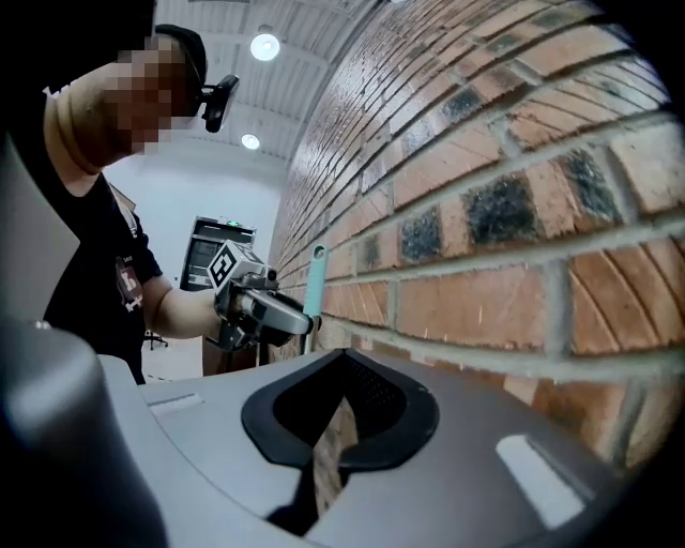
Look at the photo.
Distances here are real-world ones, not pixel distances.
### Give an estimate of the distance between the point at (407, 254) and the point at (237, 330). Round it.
about 0.26 m

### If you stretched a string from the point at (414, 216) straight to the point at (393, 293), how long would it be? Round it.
about 0.08 m

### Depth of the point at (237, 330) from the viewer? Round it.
about 0.22 m

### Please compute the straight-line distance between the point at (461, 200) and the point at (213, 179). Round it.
about 6.20 m

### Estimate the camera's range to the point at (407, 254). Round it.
about 0.14 m

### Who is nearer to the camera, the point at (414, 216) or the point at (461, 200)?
the point at (461, 200)

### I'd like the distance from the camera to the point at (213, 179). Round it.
about 3.77 m

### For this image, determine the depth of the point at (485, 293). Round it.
about 0.08 m

